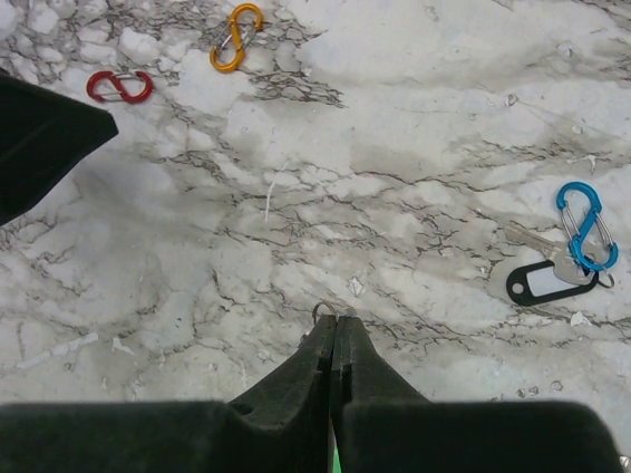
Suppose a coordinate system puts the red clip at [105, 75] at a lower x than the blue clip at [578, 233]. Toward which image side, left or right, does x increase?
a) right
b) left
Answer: a
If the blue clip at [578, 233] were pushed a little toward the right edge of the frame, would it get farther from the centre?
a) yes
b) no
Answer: a
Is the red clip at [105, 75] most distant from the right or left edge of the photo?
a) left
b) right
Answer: b
